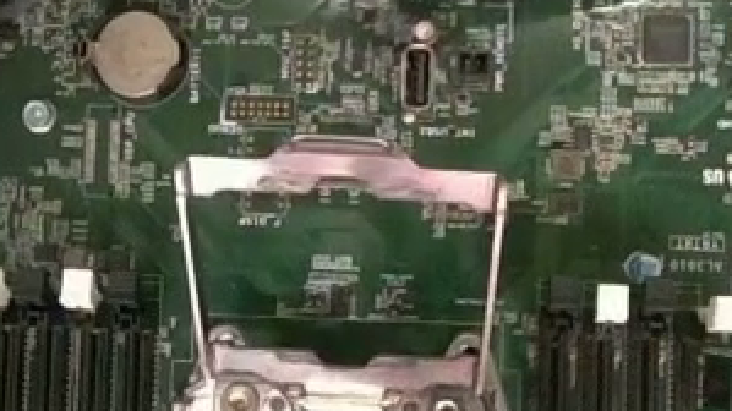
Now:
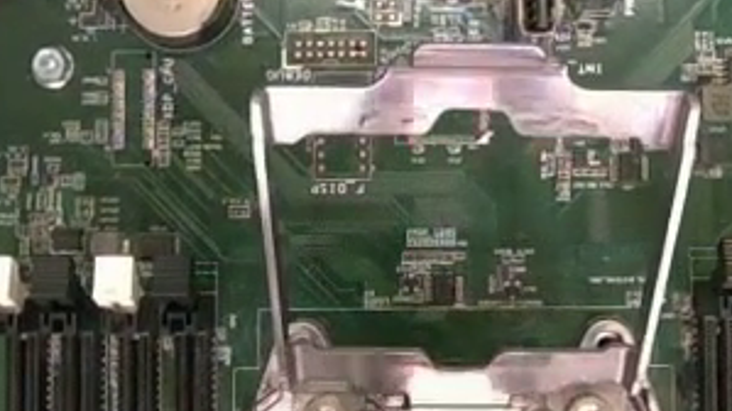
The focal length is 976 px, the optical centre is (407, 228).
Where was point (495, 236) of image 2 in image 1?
[382, 264]
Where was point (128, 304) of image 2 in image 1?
[88, 307]
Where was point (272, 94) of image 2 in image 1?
[192, 161]
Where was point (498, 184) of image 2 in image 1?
[386, 224]
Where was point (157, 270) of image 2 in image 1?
[113, 281]
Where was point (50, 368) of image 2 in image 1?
[26, 353]
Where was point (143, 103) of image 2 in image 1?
[109, 147]
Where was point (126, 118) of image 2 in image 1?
[95, 158]
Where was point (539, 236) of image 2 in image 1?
[417, 265]
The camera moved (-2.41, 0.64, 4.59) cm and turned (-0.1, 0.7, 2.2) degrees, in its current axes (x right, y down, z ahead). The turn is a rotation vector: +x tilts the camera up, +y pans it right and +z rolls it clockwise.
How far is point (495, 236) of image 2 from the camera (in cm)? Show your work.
Same point in image 1: (382, 264)
Lens distortion: small
Without the rotation = (382, 264) rotated by (0.1, -0.7, -2.2) degrees = (371, 263)
Disparity in x = 371 − 495 = -124 px
Pixels from centre = 371 − 407 = -36 px
Depth = (focal length × move right − pixels from centre × move ahead) / disparity = (976 × (-2.41) − (-36) × 4.59) / (-124) = (-2352.16 − (-165.24)) / (-124) = -2186.92 / (-124) = 17.6 cm
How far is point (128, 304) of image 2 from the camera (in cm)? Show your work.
Same point in image 1: (88, 307)
Lens distortion: small
Without the rotation = (88, 307) rotated by (0.1, -0.7, -2.2) degrees = (78, 318)
Disparity in x = 78 − 128 = -50 px
Pixels from centre = 78 − 407 = -329 px
Depth = (focal length × move right − pixels from centre × move ahead) / disparity = (976 × (-2.41) − (-329) × 4.59) / (-50) = (-2352.16 − (-1510.11)) / (-50) = -842.05 / (-50) = 16.8 cm
